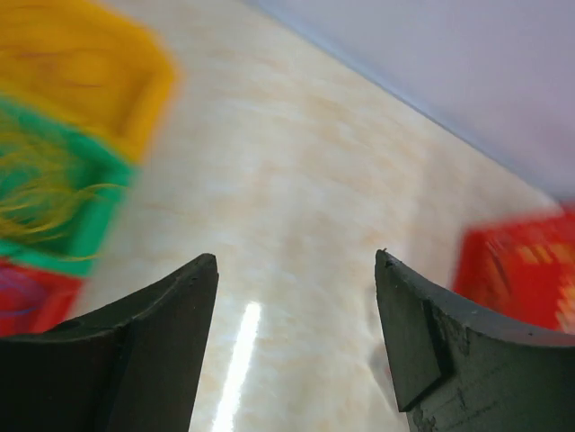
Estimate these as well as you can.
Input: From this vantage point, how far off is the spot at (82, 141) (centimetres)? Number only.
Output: 32
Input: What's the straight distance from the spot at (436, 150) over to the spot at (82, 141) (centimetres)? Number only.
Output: 55
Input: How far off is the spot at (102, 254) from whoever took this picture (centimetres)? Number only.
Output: 38
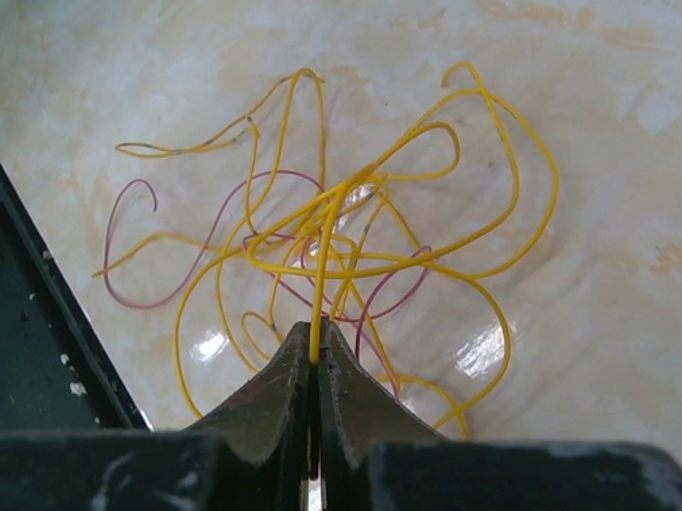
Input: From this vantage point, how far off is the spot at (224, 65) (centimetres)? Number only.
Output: 27
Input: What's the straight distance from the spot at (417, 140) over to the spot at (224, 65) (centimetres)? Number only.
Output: 12
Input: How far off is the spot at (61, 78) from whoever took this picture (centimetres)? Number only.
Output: 32
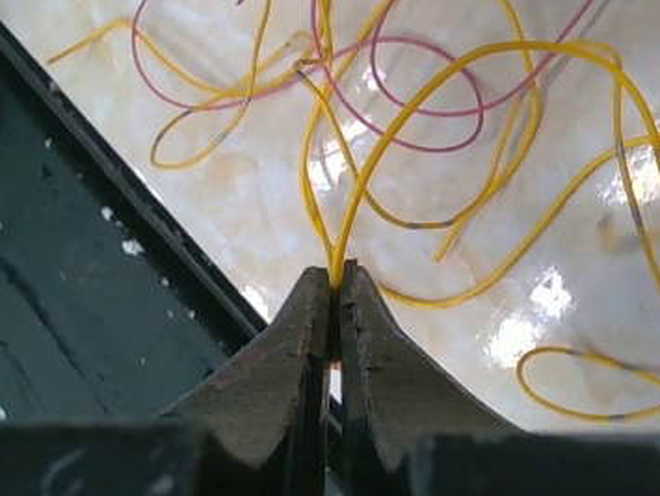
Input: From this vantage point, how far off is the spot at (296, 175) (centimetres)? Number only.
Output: 24
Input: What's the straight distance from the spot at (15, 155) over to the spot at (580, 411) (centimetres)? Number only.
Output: 25
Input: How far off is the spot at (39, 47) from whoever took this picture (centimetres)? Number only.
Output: 30
